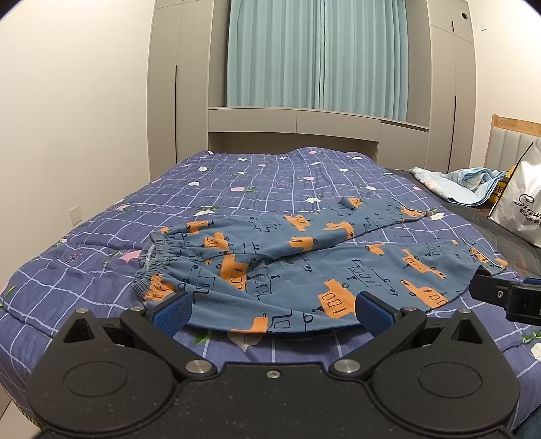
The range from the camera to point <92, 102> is 1.07 m.
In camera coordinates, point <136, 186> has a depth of 1.70 m.
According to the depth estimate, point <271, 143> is 1.93 m from the camera.
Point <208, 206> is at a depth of 0.59 m.
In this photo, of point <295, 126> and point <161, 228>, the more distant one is point <295, 126>.
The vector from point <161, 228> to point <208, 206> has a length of 0.15 m.
